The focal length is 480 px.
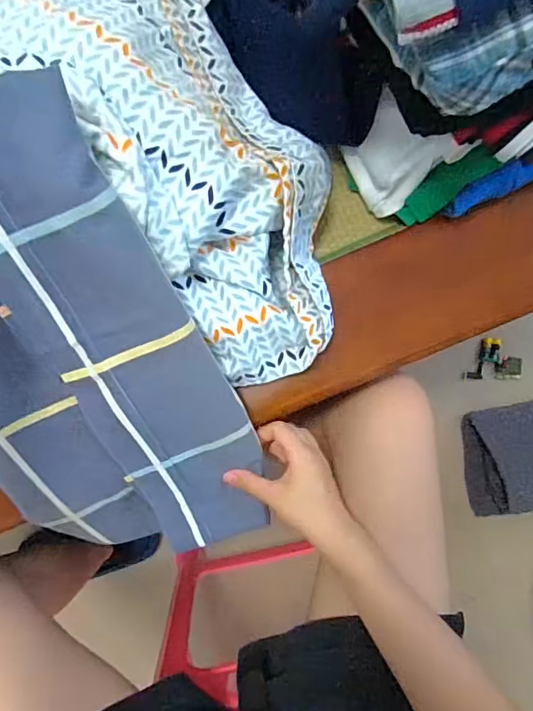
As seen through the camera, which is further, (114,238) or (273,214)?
(273,214)

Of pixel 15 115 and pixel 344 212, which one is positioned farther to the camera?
pixel 344 212

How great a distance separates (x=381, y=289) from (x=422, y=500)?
205 millimetres

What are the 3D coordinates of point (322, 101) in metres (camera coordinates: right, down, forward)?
(0.053, -0.239, 0.483)

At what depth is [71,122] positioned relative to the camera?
0.302 meters

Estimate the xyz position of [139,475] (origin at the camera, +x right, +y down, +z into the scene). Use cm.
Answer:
(-11.6, 11.2, 43.1)

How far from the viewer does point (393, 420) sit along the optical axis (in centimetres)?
46.9

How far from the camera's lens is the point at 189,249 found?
1.253 ft

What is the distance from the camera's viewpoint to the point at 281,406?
47.4 centimetres

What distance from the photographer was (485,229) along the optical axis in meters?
0.450

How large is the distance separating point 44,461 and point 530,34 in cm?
46.5

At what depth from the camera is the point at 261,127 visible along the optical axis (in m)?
0.430

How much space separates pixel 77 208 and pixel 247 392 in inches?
9.00

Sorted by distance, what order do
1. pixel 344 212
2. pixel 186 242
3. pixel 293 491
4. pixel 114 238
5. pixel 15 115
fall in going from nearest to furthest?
1. pixel 15 115
2. pixel 114 238
3. pixel 186 242
4. pixel 293 491
5. pixel 344 212

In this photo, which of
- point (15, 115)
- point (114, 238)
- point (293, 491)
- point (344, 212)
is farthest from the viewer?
point (344, 212)

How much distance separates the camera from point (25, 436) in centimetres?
41.1

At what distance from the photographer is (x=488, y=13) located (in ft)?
0.940

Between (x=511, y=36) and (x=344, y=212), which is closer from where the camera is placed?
(x=511, y=36)

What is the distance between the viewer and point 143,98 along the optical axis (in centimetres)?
36.2

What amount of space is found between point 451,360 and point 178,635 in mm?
665

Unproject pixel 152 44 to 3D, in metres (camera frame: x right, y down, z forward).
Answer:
(-0.089, -0.239, 0.395)

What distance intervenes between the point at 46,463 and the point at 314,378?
0.263 metres

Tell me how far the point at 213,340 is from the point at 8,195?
0.178 metres
